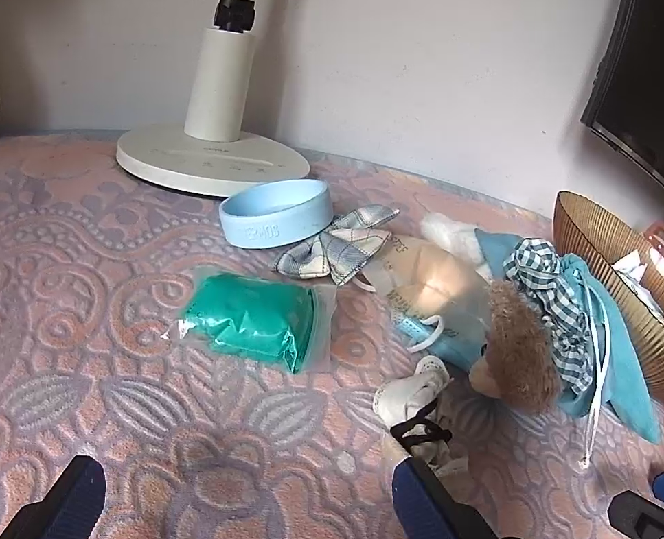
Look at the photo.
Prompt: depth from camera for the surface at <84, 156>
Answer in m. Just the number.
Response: 0.281

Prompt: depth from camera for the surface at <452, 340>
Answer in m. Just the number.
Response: 0.207

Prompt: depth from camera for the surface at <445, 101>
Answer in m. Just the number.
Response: 0.448

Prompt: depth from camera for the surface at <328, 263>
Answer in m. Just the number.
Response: 0.220

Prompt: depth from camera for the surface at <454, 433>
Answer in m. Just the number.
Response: 0.182

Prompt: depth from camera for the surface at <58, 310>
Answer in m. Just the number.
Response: 0.160

